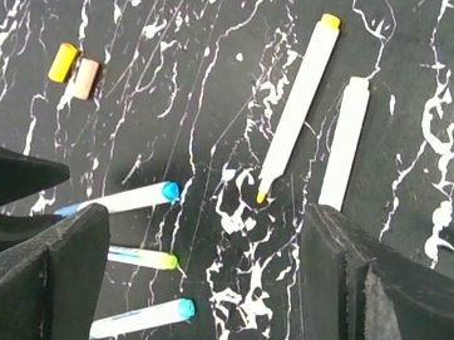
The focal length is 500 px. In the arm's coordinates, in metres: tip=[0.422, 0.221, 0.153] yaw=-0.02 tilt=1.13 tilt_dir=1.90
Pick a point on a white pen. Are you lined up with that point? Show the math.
White pen: pixel (326, 31)
Where the gripper would land if lowered vertically: (362, 215)
Error right in the picture ≈ -0.011 m
Error up in the picture ≈ 0.099 m
Picture right, in the arm's axes = (cos(yaw), sin(yaw)) = (cos(-0.02), sin(-0.02)) = (1.000, -0.020)
Picture up, in the arm's axes = (-sin(yaw), cos(yaw)) = (0.020, 1.000)
Move = error right × picture right + error up × picture up = -0.011 × (1.000, -0.020) + 0.099 × (0.020, 1.000) = (-0.009, 0.099) m
Target = tip + move = (0.422, 0.221) + (-0.009, 0.099) = (0.413, 0.320) m
Length of the move = √((-0.009)² + 0.099²) = 0.099 m
Lined up (within 0.02 m)? 0.099 ≥ 0.02, so no
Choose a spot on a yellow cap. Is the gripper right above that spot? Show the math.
Yellow cap: pixel (68, 52)
Where the gripper would land if lowered vertically: (362, 215)
Error right in the picture ≈ -0.232 m
Error up in the picture ≈ 0.133 m
Picture right, in the arm's axes = (cos(yaw), sin(yaw)) = (cos(-0.02), sin(-0.02)) = (1.000, -0.020)
Picture up, in the arm's axes = (-sin(yaw), cos(yaw)) = (0.020, 1.000)
Move = error right × picture right + error up × picture up = -0.232 × (1.000, -0.020) + 0.133 × (0.020, 1.000) = (-0.229, 0.138) m
Target = tip + move = (0.422, 0.221) + (-0.229, 0.138) = (0.193, 0.359) m
Length of the move = √((-0.229)² + 0.138²) = 0.267 m
Lined up (within 0.02 m)? 0.267 ≥ 0.02, so no
